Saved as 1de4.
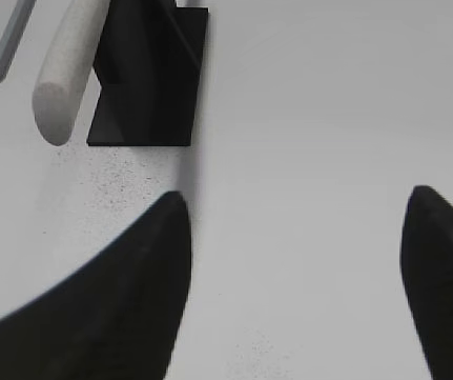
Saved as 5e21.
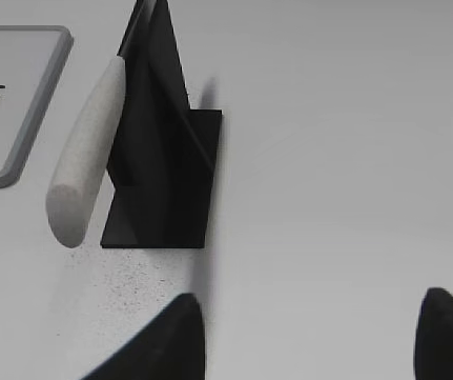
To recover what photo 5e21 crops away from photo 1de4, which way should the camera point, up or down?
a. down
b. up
a
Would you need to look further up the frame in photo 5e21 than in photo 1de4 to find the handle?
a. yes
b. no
b
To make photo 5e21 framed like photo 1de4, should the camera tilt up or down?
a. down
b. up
a
